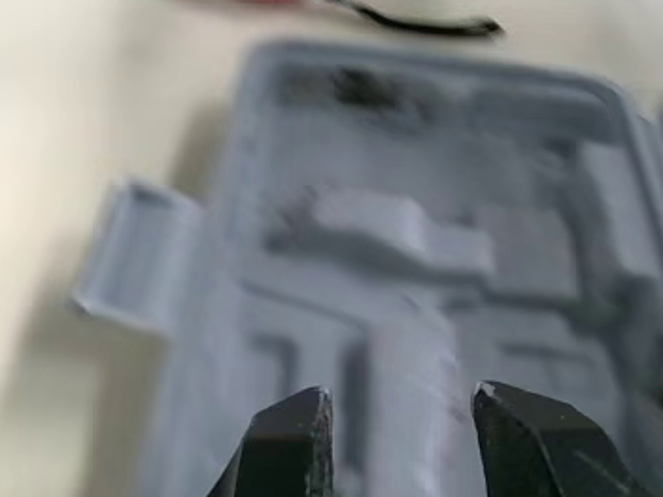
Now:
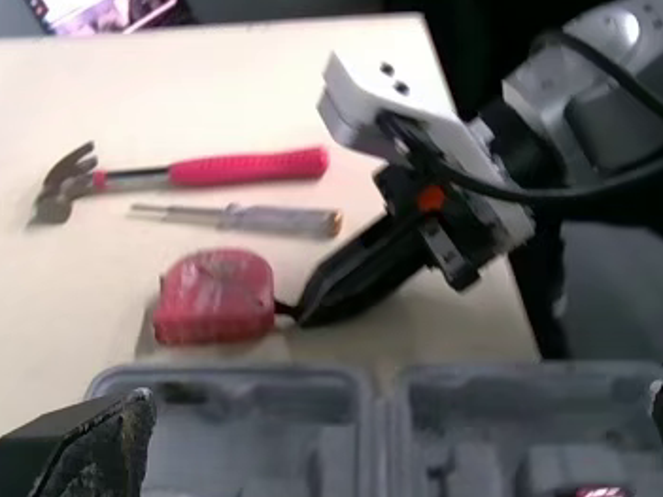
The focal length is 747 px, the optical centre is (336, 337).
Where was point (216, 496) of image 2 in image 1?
[443, 214]
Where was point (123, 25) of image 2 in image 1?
out of view
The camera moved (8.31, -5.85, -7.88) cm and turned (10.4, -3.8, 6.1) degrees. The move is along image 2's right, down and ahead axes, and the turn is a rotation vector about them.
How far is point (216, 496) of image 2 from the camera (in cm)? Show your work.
In image 1: (443, 214)
Lens distortion: small
Without the rotation = (443, 214) rotated by (-10.4, 3.8, -6.1) degrees = (486, 337)
Shift in x = 486 - 216 = 270 px
Pixels from centre = 486 - 336 = 150 px
Depth = (focal length * move right - pixels from centre * move ahead) / shift = (747 * 8.31 - 150 * (-7.88)) / 270 = (6207.57 - (-1182)) / 270 = 7389.57 / 270 = 27.4 cm
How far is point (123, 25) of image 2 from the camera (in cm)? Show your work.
In image 1: out of view, so can't triangulate
Depth ≈ 95.6 cm
